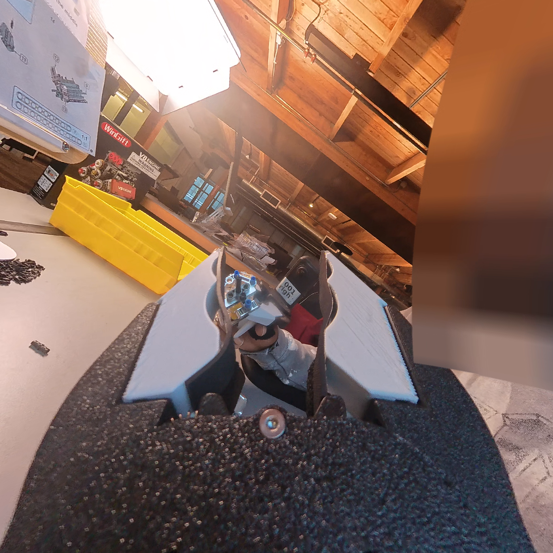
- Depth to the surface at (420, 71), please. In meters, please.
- About 2.425 m.
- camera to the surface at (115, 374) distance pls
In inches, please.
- About 2.6 in.
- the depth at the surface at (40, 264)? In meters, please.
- About 0.329 m.
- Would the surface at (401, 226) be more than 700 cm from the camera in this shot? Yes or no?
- No.
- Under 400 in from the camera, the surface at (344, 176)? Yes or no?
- Yes.
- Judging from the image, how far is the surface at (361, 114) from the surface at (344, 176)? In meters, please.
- About 1.030 m.
